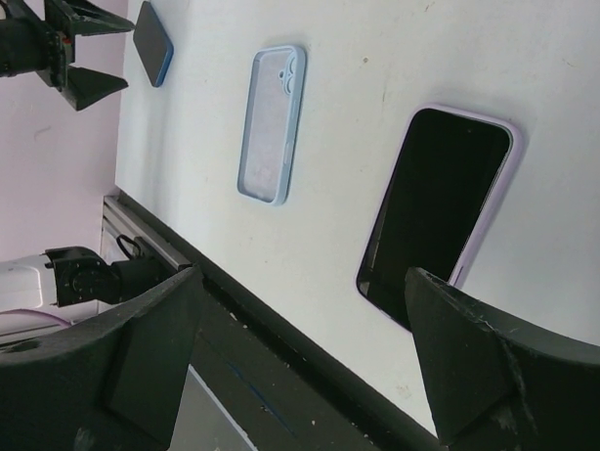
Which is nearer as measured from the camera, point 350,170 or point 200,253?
point 350,170

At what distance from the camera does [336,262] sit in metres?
0.329

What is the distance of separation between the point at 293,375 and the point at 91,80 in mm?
471

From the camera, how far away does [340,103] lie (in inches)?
12.61

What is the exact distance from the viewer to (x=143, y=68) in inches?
25.13

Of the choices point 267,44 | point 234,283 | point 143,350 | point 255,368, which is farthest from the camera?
point 234,283

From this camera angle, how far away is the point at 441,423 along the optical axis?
0.352ft

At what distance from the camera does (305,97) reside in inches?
13.88

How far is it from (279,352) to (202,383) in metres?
0.177

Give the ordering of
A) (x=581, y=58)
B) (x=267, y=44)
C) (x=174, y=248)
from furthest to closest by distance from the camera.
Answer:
(x=174, y=248), (x=267, y=44), (x=581, y=58)

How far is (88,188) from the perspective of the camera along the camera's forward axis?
78.2 cm

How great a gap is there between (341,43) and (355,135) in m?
0.080

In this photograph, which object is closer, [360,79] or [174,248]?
[360,79]

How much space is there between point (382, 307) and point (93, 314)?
795 mm

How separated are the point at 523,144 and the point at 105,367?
0.232m

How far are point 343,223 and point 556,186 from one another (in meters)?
0.158

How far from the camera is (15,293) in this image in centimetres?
46.1

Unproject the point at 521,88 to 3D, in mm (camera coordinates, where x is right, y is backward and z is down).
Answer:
(128, -217, -79)

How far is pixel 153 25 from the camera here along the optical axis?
0.584 metres

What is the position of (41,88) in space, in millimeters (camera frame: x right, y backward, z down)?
(-454, -675, -240)

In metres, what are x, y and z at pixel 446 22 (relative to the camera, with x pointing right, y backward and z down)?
(0.097, -0.250, -0.134)

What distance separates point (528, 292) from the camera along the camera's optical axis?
0.217m

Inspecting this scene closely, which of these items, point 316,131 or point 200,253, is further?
point 200,253
